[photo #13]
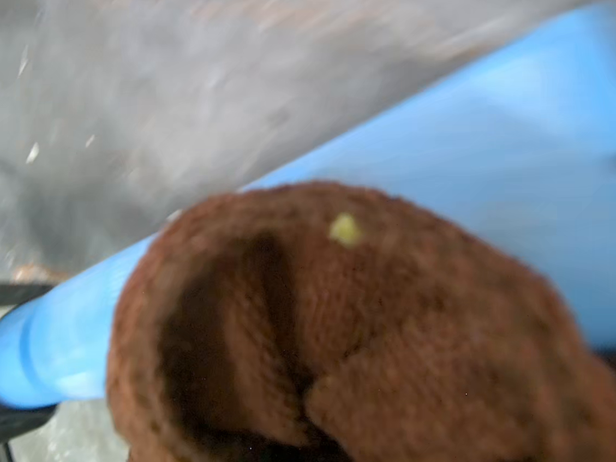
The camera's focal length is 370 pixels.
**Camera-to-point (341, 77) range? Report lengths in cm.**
Approximately 8.6cm.

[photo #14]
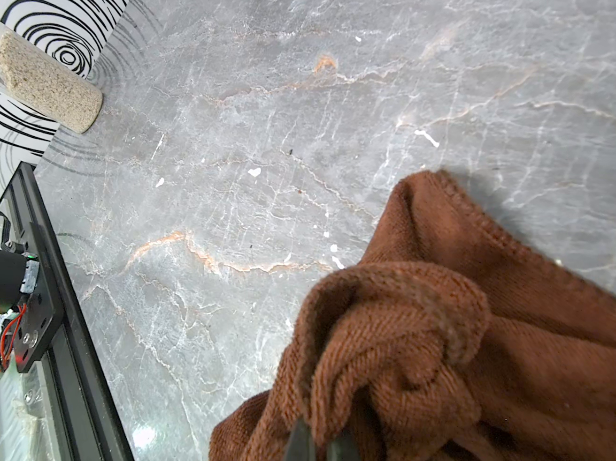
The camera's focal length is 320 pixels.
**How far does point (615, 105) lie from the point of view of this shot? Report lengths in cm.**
Its depth is about 11.9cm.

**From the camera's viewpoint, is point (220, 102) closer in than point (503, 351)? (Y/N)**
N

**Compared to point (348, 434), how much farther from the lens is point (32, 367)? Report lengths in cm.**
It's 22.5cm farther away.

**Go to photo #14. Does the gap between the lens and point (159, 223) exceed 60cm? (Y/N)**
N

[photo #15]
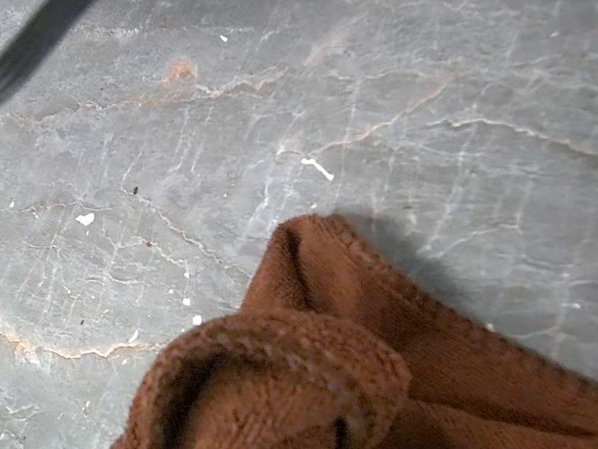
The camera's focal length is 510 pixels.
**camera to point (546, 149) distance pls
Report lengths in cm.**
It's roughly 17.6cm from the lens.

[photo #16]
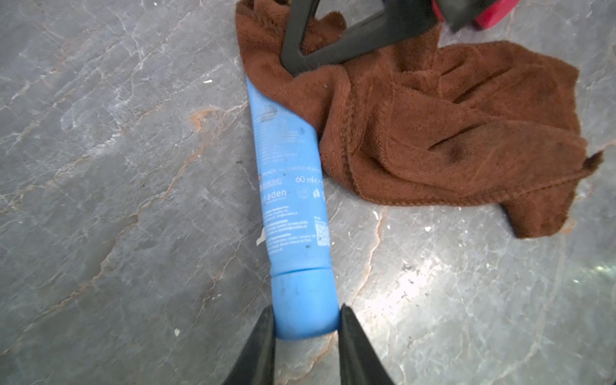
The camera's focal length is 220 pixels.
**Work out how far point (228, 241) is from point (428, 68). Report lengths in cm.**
They're about 16.9cm apart.

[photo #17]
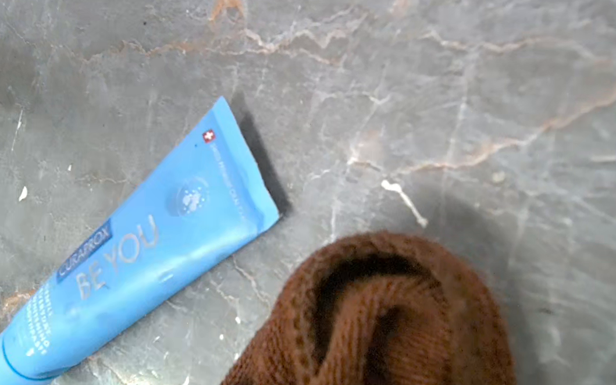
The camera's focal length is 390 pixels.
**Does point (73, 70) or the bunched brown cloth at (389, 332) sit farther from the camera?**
That would be point (73, 70).

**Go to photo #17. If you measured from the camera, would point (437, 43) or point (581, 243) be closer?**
Point (581, 243) is closer.

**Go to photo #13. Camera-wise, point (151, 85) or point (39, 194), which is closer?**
It looks like point (151, 85) is nearer.

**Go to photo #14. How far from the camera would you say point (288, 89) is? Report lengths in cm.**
Roughly 23.2cm from the viewpoint.

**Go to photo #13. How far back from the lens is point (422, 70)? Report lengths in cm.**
Maybe 7.8cm.

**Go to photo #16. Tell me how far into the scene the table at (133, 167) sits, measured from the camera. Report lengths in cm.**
13.2cm.

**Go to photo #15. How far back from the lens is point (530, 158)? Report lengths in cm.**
Looks like 17.7cm.

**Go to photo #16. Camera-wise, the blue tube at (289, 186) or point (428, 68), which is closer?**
The blue tube at (289, 186) is in front.

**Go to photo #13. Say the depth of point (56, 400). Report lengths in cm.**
Somewhere near 9.0cm.

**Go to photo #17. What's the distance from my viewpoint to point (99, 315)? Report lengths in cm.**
Close to 13.7cm.

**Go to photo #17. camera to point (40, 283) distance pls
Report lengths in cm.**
That's 20.3cm.

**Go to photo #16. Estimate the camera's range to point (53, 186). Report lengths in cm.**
About 12.5cm from the camera.

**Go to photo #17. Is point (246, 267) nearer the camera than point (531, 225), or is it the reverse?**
The nearer one is point (531, 225).

